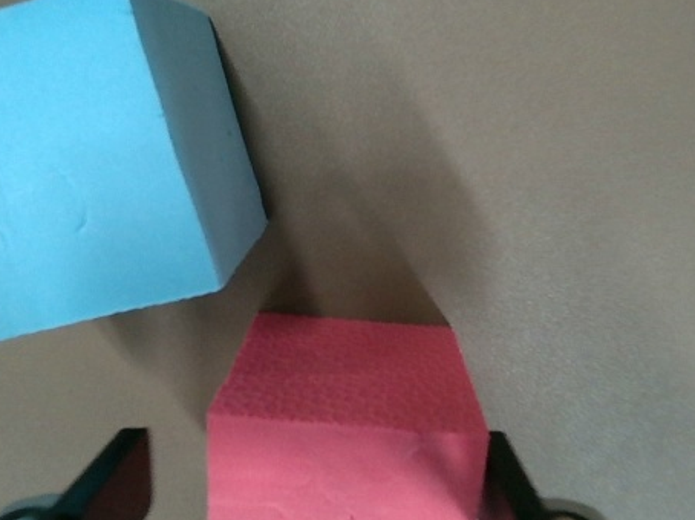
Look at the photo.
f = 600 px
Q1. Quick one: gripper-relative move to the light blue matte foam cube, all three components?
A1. left by 0.045 m, up by 0.086 m and back by 0.047 m

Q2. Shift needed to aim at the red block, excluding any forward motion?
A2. right by 0.011 m and up by 0.026 m

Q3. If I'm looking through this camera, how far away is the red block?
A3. 0.124 m

